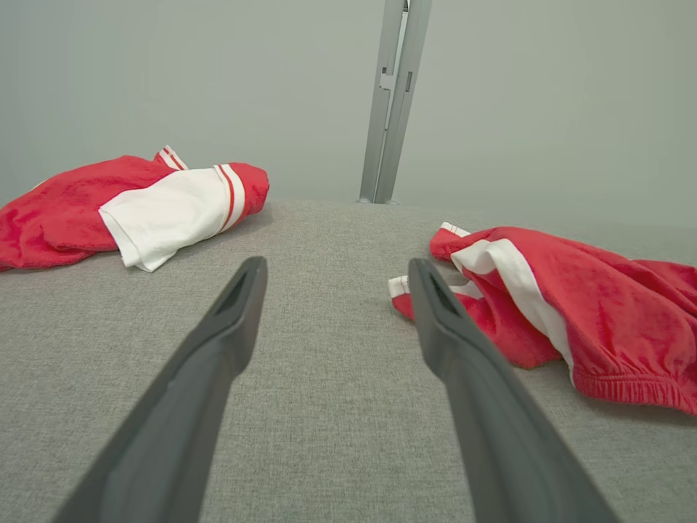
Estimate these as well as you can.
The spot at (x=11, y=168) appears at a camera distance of 69.9cm.
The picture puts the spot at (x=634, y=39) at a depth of 64.0cm.
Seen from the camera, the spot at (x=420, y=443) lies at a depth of 20.2cm.
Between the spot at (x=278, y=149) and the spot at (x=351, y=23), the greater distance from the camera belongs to the spot at (x=278, y=149).
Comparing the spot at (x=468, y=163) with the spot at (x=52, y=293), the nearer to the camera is the spot at (x=52, y=293).
